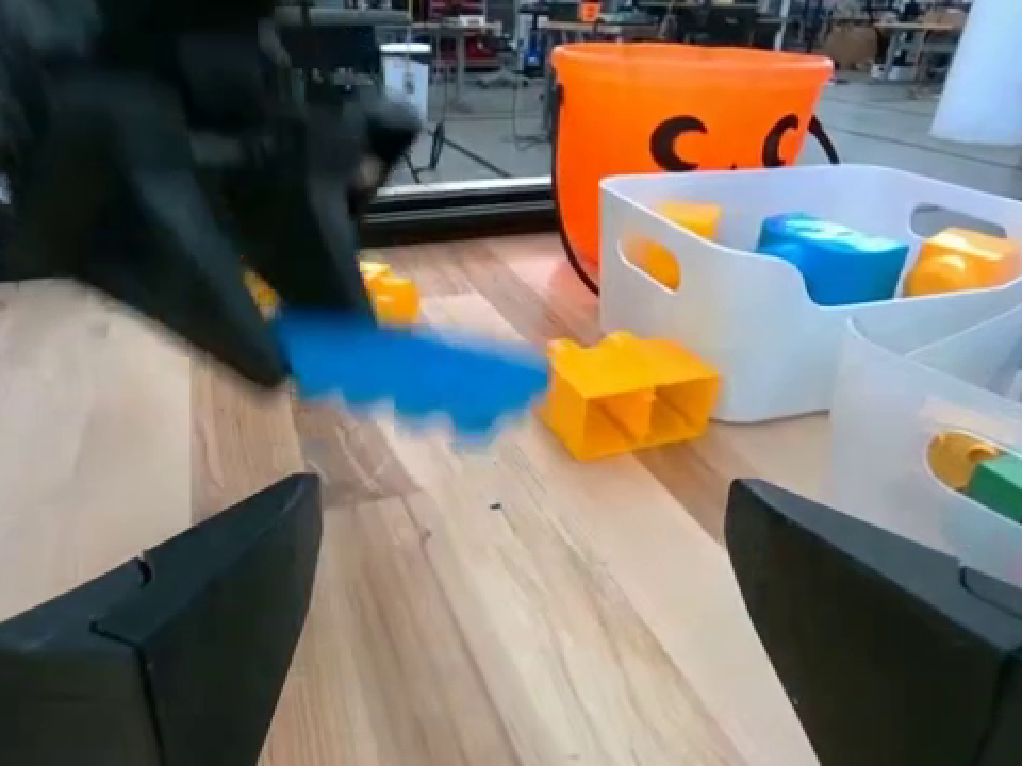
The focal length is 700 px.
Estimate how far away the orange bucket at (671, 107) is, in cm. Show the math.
True size ~ 14.8 cm
Edges: (556, 154), (797, 154)
Apparent size = 797 - 556 = 241 px
Depth = focal length * true size / apparent size = 700 * 14.8 / 241 = 43.0 cm
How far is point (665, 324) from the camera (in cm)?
32.8
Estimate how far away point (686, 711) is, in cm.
18.7
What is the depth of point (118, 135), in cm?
16.0
